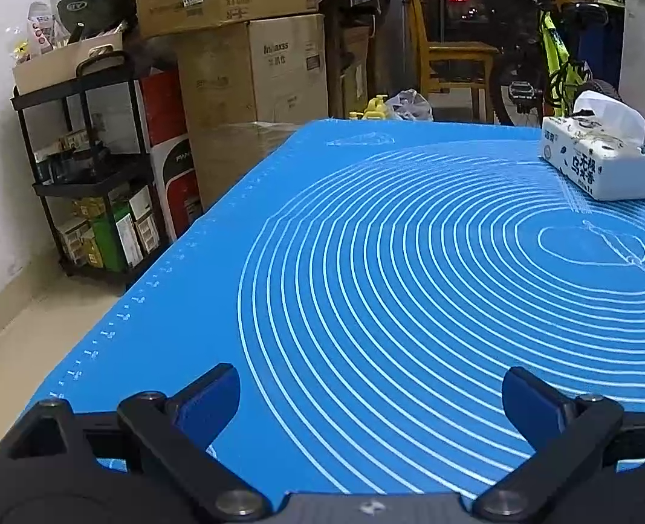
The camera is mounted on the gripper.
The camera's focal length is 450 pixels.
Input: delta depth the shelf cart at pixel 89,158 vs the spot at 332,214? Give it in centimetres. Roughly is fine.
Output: That's about 62 centimetres.
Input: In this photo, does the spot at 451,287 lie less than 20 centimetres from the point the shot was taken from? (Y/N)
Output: N
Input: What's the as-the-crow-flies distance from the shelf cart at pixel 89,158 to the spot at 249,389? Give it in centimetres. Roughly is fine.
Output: My estimate is 101 centimetres.
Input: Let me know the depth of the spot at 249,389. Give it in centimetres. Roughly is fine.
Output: Around 23 centimetres.
